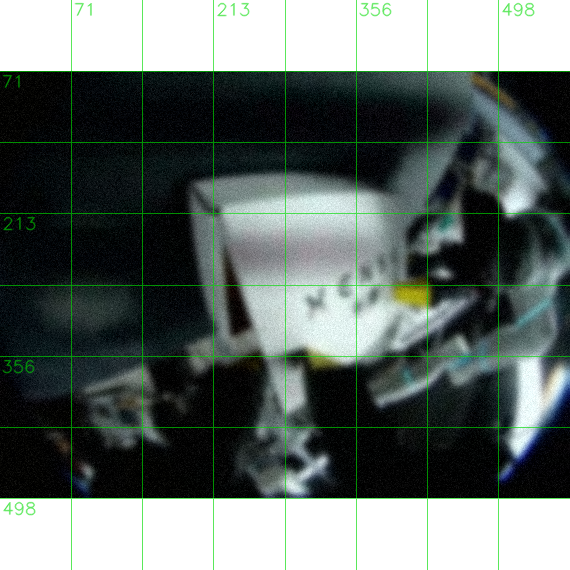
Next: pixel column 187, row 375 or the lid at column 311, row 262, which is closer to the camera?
the lid at column 311, row 262
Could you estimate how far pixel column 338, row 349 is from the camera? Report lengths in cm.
about 14.4 cm
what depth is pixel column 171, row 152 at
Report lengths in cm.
about 6.3 cm
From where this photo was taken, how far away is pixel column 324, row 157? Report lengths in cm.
about 12.5 cm
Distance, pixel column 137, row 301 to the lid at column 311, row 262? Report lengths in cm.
about 13.4 cm
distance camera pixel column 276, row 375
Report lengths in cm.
about 10.9 cm
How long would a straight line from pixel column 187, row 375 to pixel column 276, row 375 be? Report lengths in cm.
about 146.4 cm
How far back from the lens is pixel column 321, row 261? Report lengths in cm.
about 10.7 cm
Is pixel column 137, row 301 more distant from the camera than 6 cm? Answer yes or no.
yes
